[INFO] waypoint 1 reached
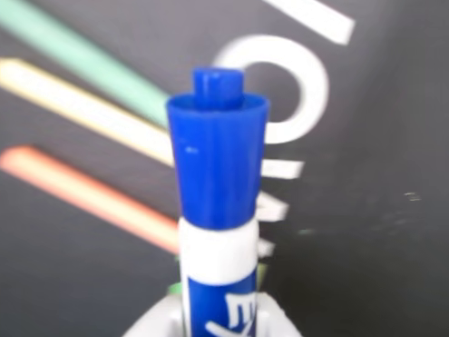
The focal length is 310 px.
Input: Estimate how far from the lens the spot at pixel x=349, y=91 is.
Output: 0.113 m
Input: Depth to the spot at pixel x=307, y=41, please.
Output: 0.105 m
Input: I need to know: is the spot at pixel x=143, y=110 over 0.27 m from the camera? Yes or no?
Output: No
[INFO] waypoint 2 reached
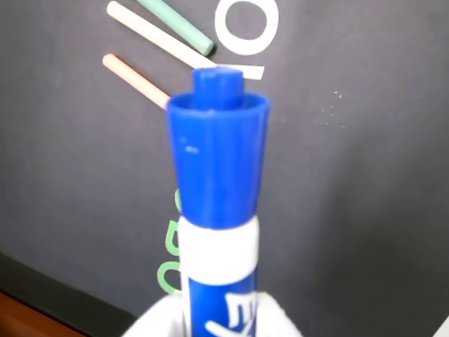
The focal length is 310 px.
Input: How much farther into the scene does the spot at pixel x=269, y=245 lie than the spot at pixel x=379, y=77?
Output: 0.062 m
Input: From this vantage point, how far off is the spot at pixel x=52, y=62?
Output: 0.239 m
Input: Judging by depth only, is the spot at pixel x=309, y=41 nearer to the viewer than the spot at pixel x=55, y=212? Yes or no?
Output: Yes
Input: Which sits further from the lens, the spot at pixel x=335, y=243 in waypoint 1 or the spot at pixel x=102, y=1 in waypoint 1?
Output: The spot at pixel x=335, y=243 in waypoint 1
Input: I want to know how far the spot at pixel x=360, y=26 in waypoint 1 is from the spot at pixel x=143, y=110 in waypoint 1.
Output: 0.081 m
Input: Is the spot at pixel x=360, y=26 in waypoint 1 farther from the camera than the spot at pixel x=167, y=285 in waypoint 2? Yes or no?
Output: No
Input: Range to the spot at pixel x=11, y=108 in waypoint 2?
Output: 0.265 m
